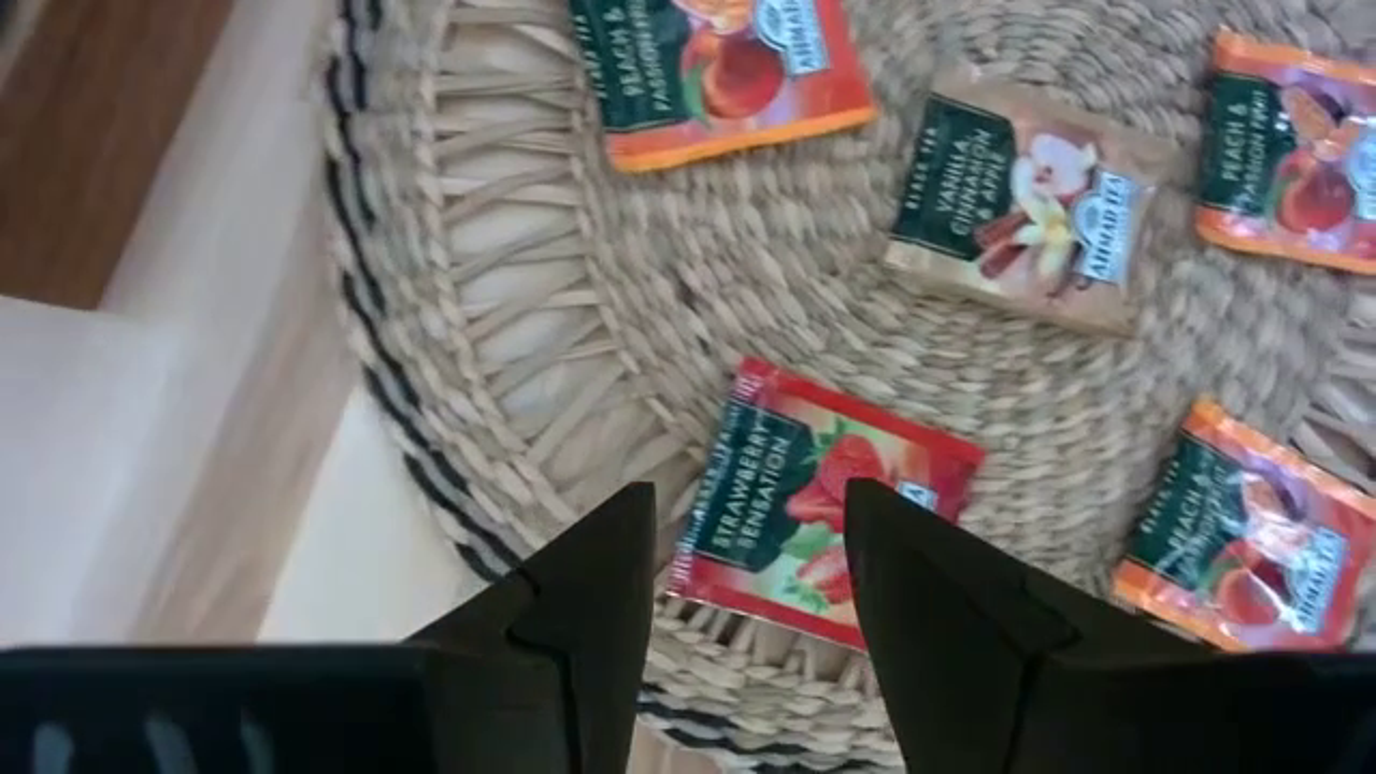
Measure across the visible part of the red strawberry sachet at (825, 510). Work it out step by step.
Physical span ≈ 6.6 cm
Opposite edges: (785, 628), (863, 402)
Apparent span = √((863 − 785)² + (628 − 402)²) = 239 px
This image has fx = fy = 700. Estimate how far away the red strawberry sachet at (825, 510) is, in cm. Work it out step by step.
Distance = focal length × physical span / apparent span = 700 × 6.6 / 239 = 19.3 cm
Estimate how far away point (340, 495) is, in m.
0.182
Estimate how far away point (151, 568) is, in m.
0.175
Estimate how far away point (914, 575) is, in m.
0.080
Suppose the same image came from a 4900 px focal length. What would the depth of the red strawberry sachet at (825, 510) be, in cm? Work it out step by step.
Distance = focal length × physical span / apparent span = 4900 × 6.6 / 239 = 135.3 cm
